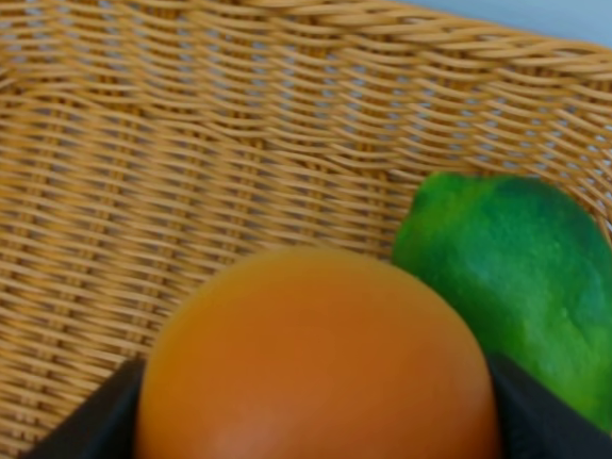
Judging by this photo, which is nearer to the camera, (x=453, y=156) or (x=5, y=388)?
(x=5, y=388)

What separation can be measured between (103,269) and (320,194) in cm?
8.2

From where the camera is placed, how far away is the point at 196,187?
233 millimetres

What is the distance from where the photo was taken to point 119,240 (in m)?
0.223

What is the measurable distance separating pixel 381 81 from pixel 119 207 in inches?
3.98

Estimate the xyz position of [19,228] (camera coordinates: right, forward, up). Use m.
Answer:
(-0.099, 0.222, 0.000)

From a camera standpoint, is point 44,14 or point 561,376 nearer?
point 561,376

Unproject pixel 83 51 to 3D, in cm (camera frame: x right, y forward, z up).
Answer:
(-7.8, 22.4, 6.2)

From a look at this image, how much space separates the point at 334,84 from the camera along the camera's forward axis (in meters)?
0.217

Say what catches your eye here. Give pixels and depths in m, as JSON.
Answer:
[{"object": "red-yellow peach-like fruit", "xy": [315, 372], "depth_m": 0.090}, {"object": "green lime", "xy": [516, 275], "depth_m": 0.170}]

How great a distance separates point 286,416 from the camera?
86mm

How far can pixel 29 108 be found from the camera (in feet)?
0.774

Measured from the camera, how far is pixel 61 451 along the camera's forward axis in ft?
0.304

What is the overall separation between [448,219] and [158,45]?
113mm

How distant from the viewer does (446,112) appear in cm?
22.0

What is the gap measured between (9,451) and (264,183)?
0.521 feet

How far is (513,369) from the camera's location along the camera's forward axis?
0.116 meters

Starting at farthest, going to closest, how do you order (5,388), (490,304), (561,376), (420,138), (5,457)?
(420,138) → (5,388) → (490,304) → (561,376) → (5,457)
